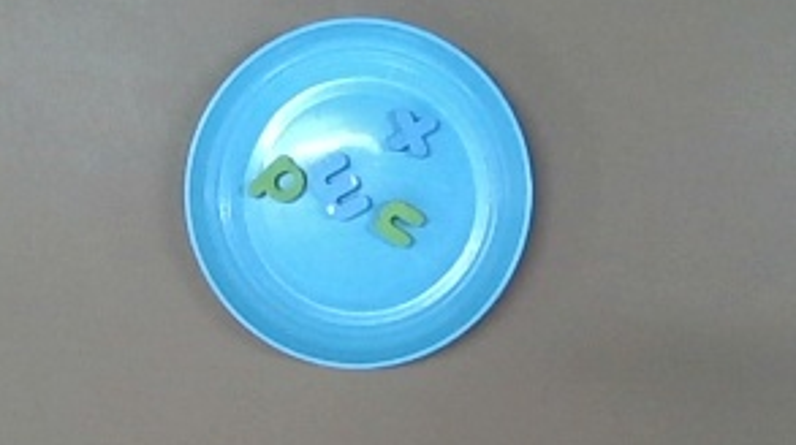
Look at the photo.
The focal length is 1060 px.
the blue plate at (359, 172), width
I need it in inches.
Around 7.8 inches, I'd say.
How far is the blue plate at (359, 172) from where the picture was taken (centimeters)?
Its depth is about 61.6 centimeters.
